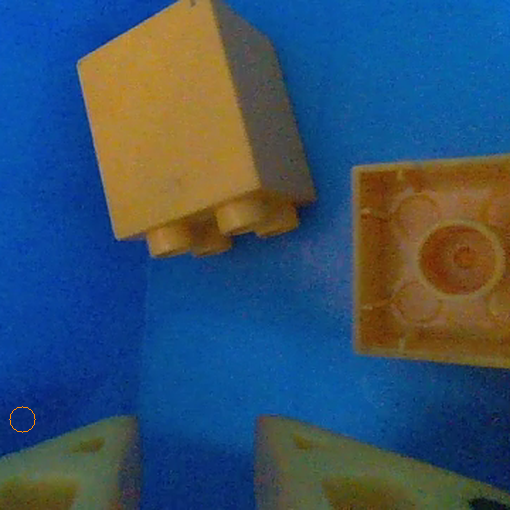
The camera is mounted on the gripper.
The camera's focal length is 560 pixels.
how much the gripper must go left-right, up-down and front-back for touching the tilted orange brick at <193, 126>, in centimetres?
0 centimeters left; 5 centimeters up; 3 centimeters forward
